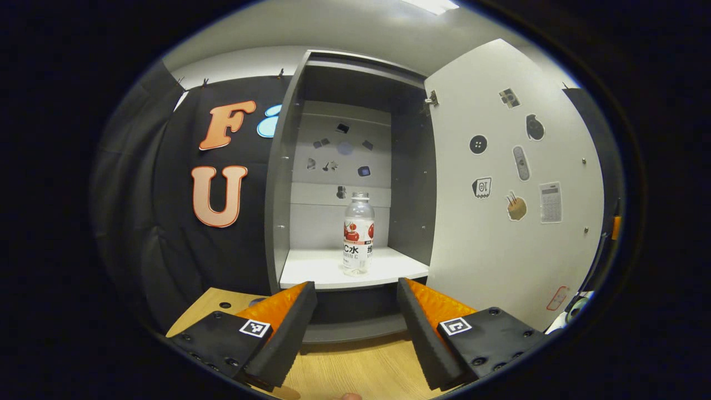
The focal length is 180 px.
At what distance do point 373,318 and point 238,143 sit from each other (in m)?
0.943

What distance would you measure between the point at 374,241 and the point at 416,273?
280mm

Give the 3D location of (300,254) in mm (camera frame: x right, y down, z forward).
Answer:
(-162, 181, 487)

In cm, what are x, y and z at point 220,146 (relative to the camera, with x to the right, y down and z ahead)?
(-63.6, -29.4, 61.5)

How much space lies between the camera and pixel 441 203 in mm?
370

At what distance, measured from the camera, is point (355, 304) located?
47.4 centimetres

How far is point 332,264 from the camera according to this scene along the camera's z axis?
1.393ft

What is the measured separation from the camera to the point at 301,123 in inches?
22.65

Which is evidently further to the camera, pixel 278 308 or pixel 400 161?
pixel 400 161

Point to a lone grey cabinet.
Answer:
[280, 183]

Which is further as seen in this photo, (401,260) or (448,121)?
(401,260)

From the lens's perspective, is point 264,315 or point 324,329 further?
point 324,329

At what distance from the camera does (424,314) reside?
8.3 centimetres

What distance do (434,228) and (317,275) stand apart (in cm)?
30.3

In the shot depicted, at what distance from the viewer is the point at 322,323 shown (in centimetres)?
36.9

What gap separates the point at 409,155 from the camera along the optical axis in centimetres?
53.4

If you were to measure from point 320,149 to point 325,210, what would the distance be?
0.808ft

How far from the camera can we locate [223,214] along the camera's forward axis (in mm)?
610

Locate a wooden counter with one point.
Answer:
(355, 372)
